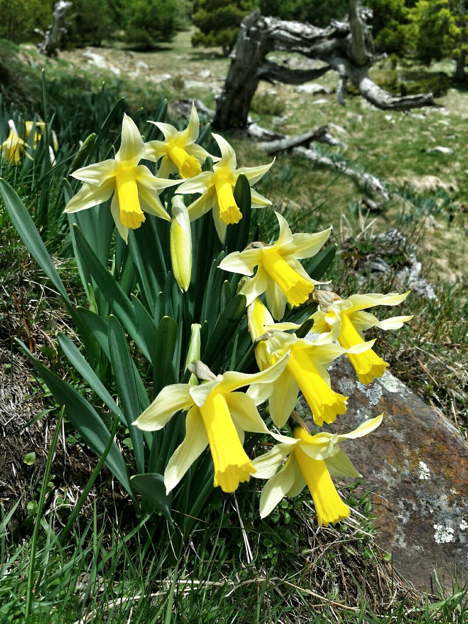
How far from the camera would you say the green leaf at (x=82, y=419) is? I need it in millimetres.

Somewhere near 457 millimetres.

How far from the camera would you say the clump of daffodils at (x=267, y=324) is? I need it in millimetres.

Somewhere near 460 millimetres.

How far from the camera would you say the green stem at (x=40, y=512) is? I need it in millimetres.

Somewhere near 395 millimetres.

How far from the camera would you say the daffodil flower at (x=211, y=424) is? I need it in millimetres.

Somewhere near 391 millimetres.

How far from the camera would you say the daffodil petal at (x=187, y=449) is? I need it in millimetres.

Somewhere near 411 millimetres.

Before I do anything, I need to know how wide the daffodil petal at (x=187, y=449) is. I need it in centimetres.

About 1.4 centimetres.

